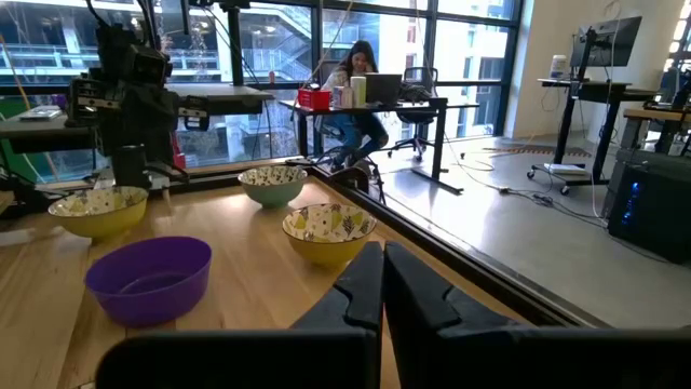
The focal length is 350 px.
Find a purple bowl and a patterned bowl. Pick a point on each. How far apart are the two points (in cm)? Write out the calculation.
Purple bowl: pixel (147, 280), depth ≈ 40.7 cm
Patterned bowl: pixel (282, 187), depth ≈ 60.1 cm
Gap across the image ≈ 16.6 cm
Depth gap = 60.1 - 40.7 = 19.4 cm
Distance = √(gap across the image² + depth gap²) = √(16.6² + 19.4²) = 25.5 cm
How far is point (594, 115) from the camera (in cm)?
439.9
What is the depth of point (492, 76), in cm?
477.5
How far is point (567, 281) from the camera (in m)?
1.887
